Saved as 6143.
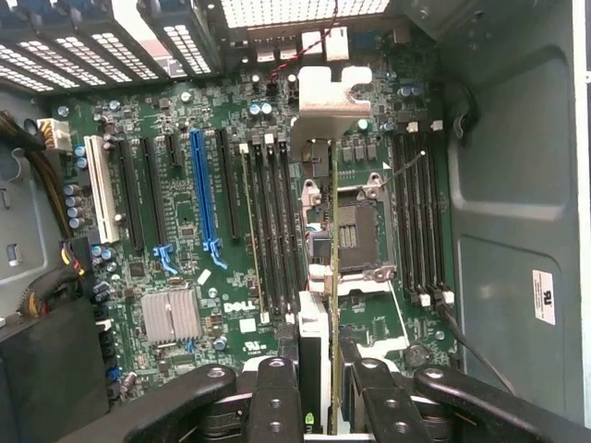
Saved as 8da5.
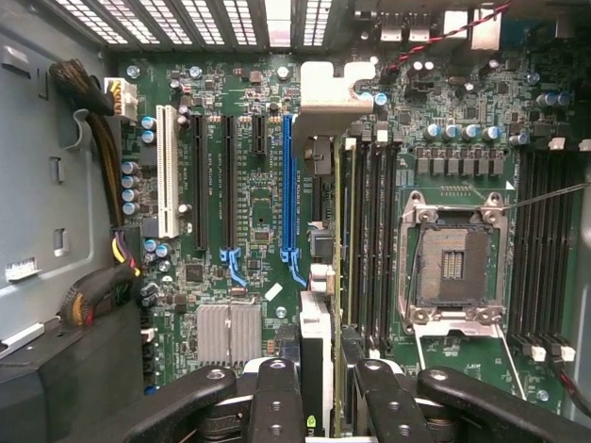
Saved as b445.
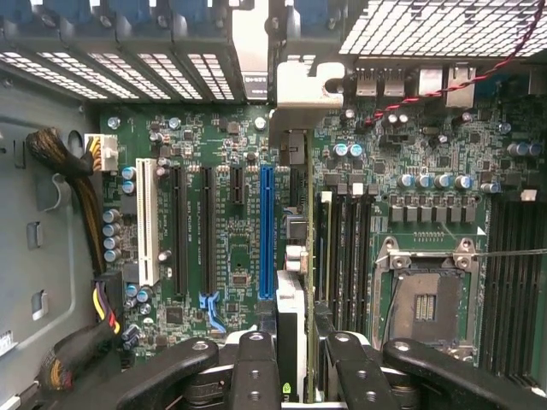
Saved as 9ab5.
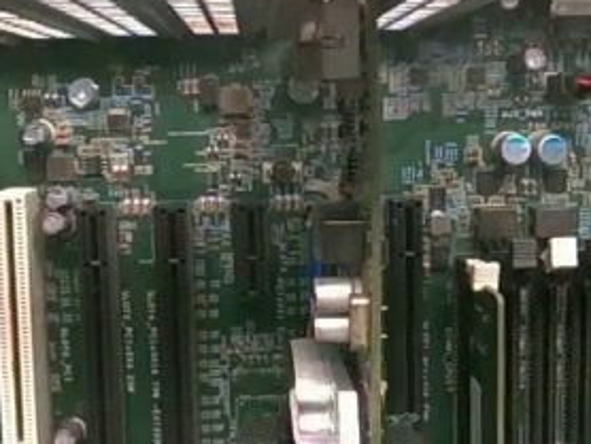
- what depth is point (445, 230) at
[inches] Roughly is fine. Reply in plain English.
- I'd estimate 9in.
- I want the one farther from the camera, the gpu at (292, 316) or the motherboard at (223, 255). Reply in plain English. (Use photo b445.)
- The farther one is the motherboard.
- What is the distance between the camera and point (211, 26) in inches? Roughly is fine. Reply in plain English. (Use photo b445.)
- Depth: 5in.
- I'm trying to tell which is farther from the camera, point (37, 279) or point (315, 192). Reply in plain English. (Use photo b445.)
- I'd go with point (315, 192).
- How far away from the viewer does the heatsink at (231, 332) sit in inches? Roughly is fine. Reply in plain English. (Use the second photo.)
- Roughly 10in from the viewpoint.
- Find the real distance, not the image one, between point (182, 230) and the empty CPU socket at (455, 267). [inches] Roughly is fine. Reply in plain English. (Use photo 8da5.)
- Straight line: 8in.
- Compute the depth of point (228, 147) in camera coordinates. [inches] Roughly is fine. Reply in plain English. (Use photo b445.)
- 9in, roughly.
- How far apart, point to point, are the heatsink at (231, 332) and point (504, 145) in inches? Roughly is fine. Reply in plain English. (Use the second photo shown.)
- About 9in.
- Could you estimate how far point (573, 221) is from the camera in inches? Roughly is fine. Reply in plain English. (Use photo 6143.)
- Its depth is about 7in.
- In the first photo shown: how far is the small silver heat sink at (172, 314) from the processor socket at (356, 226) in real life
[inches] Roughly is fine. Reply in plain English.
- 7in
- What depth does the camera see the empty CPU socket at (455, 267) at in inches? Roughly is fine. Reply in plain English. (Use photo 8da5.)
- Maybe 10in.
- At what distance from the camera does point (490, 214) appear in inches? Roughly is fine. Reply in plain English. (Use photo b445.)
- Somewhere near 9in.
